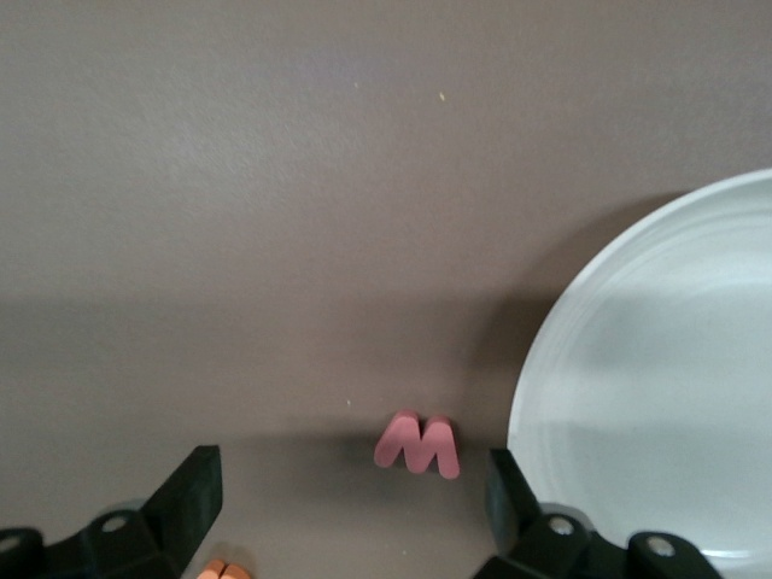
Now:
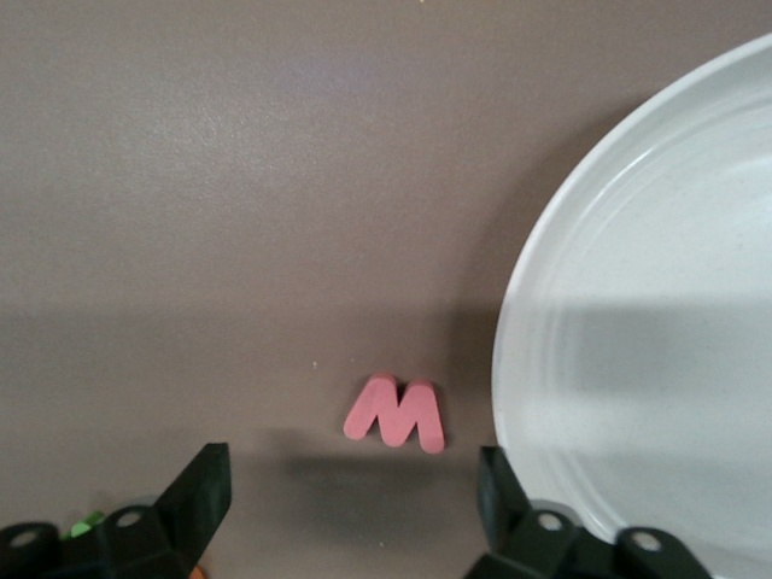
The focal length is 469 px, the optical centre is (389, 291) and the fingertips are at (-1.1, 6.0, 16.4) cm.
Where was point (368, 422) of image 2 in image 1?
[395, 453]
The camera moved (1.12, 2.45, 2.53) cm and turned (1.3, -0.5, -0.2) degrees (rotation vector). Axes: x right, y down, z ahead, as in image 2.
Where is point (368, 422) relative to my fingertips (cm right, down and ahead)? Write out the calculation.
Match in image 1: (395, 453)
Lens distortion: small
Corrected for the turn = (395, 453) rotated by (-1.3, 0.5, 0.2) degrees = (399, 465)
Shift in y = 465 - 422 = 43 px
Pixels from centre = 465 - 291 = 174 px
Depth = (focal length * move down - pixels from centre * move ahead) / shift = (469 * 2.45 - 174 * 2.53) / 43 = (1149.05 - 440.22) / 43 = 708.83 / 43 = 16.5 cm
Right of the camera = (x - centre x) * depth / focal length = (368 - 389) * 16.5 / 469 = -0.7 cm
Down from the camera = (y - centre y) * depth / focal length = (422 - 291) * 16.5 / 469 = 4.6 cm
From the fingertips = (right, down, depth) - fingertips = (-0.7, 4.6, 16.5) - (-1.1, 6.0, 16.4) = (0.4, -1.4, 0.1) cm
Would closing now pinch that exact spot? maybe
